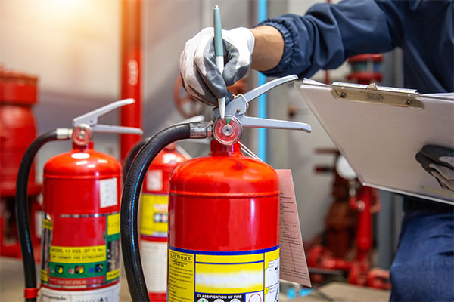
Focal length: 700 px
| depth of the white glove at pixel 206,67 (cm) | 82.9 |
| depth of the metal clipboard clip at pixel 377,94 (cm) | 92.1 |
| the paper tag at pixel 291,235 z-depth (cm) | 89.2 |
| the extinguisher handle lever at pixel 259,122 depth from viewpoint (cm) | 87.3 |
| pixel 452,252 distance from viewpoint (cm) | 118.3 |
